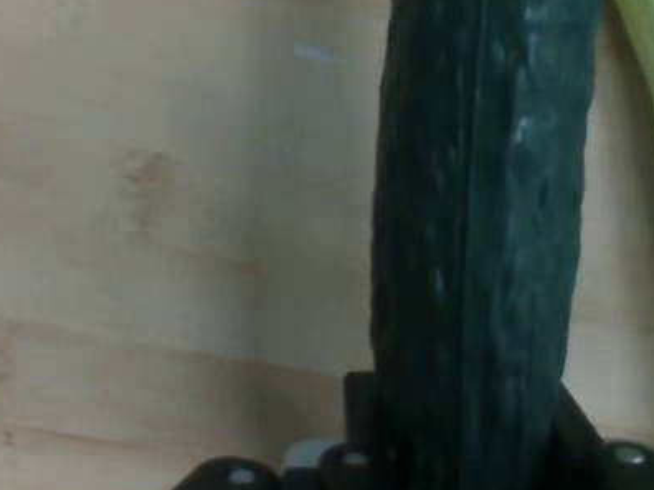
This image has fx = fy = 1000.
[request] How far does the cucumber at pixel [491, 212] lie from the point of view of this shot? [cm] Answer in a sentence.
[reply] The depth of the cucumber at pixel [491, 212] is 13.8 cm.
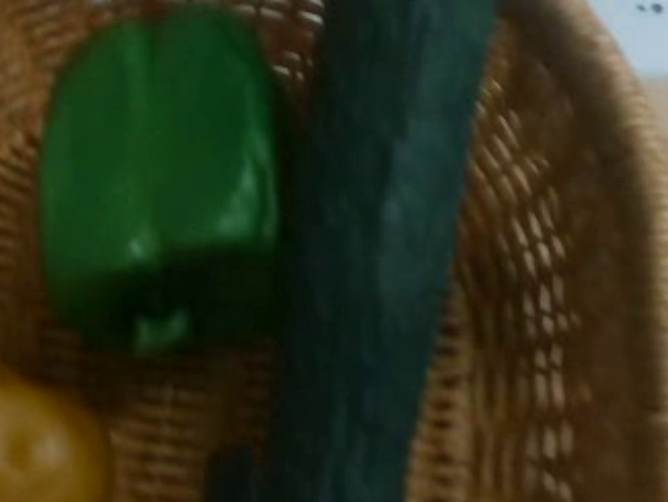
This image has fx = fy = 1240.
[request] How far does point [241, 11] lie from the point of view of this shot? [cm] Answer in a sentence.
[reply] The depth of point [241, 11] is 35.2 cm.
